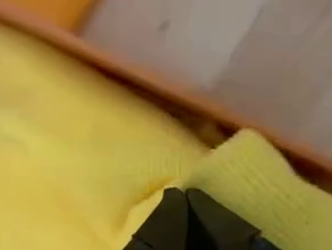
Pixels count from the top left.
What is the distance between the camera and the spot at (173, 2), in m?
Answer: I'd estimate 0.195 meters.
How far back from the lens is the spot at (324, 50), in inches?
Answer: It's 7.3 inches away.
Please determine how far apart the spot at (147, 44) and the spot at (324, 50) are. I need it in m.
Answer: Around 0.089 meters, point to point.
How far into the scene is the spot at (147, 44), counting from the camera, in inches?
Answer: I'd say 7.8 inches.
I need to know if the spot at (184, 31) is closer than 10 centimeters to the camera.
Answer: Nope.
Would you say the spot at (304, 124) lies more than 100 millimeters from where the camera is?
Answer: Yep.
